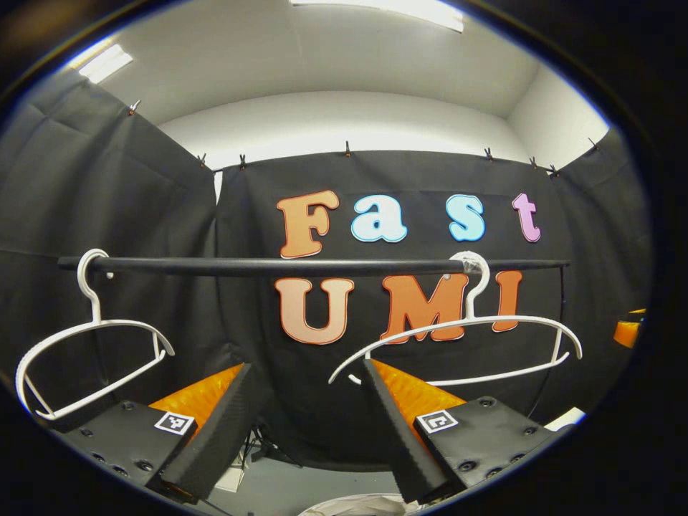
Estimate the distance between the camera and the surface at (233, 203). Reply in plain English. Close to 1067 mm.
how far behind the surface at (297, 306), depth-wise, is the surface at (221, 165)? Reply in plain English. 181 mm more distance.
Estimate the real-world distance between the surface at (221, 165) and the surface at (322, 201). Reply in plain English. My estimate is 699 mm.
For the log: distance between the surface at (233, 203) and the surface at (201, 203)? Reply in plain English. approx 175 mm
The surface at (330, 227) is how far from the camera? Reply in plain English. It's 1002 mm away.
